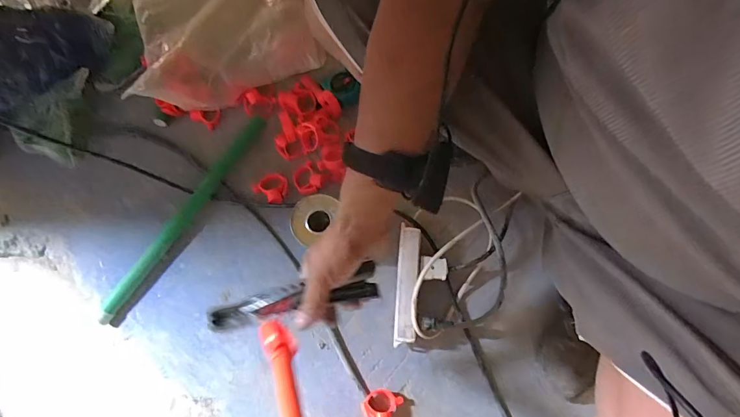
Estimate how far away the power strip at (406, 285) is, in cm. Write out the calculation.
Edge pixels: (410, 227), (404, 343)
True size across the view ≈ 17.5 cm
Apparent size = sqrt((410 - 404)^2 + (343 - 227)^2) = 116 px
Focal length ≈ 390 px
Distance from the camera = focal length * true size / apparent size = 390 * 17.5 / 116 = 58.8 cm
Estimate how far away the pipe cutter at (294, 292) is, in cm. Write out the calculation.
Edge pixels: (206, 315), (374, 272)
True size across the view ≈ 18.5 cm
Apparent size = sqrt((374 - 206)^2 + (315 - 272)^2) = 173 px
Distance from the camera = focal length * true size / apparent size = 390 * 18.5 / 173 = 41.7 cm
